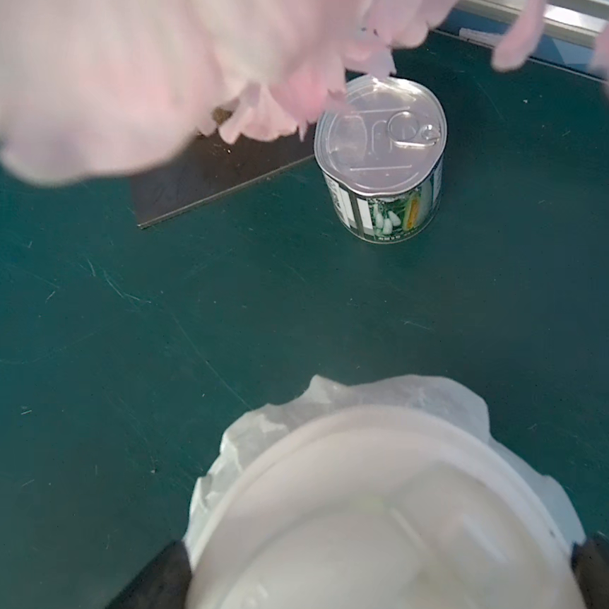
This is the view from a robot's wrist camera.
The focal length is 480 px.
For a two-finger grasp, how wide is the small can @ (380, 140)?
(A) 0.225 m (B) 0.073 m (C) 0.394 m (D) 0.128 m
B
